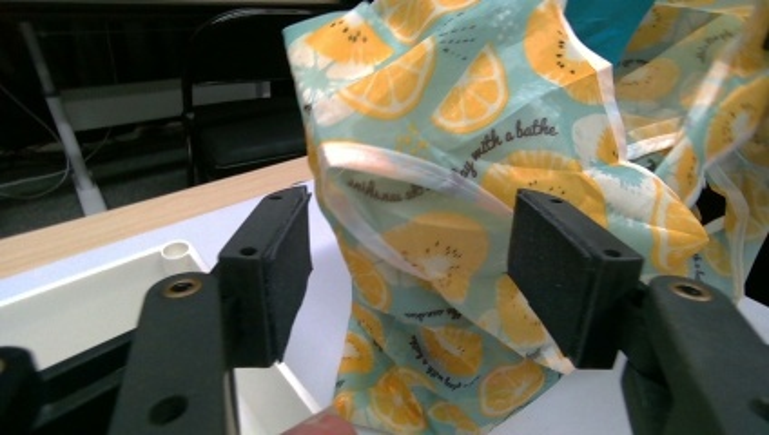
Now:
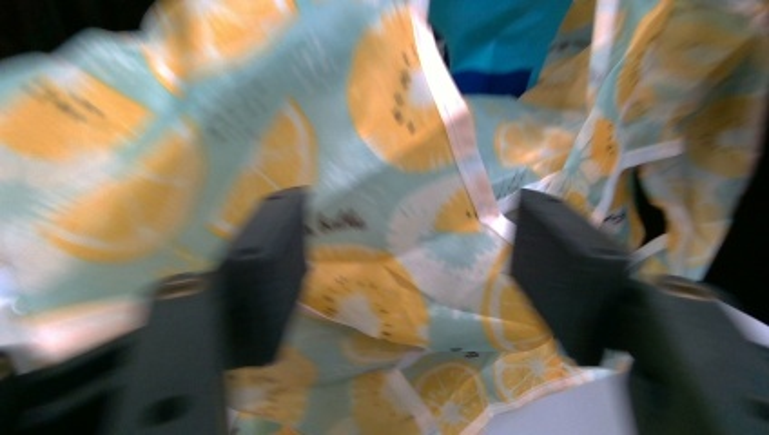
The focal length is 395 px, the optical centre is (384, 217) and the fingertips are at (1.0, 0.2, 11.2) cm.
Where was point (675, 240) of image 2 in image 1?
[733, 220]
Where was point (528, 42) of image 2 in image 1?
[614, 40]
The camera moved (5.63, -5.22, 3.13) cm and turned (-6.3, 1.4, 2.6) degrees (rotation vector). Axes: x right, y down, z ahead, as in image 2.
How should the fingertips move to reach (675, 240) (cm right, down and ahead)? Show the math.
In image 1: (733, 220)
Lens distortion: small
With the camera's turn undone = (733, 220) rotated by (6.3, -1.4, -2.6) degrees = (717, 161)
Parallax in y = 161 - 240 = -79 px
Pixels from centre = 161 - 217 = -56 px
Depth = (focal length · move down - pixels from centre · move ahead) / parallax = (395 · (-5.22) - (-56) · 3.13) / (-79) = (-2061.9 - (-175.28)) / (-79) = -1886.62 / (-79) = 23.9 cm
Right of the camera ≈ 17.8 cm
Down from the camera ≈ 1.4 cm
From the fingertips = (right, down, depth) - fingertips = (17.8, 1.4, 23.9) - (1.0, 0.2, 11.2) = (16.8, 1.2, 12.7) cm
Between the fingers? no
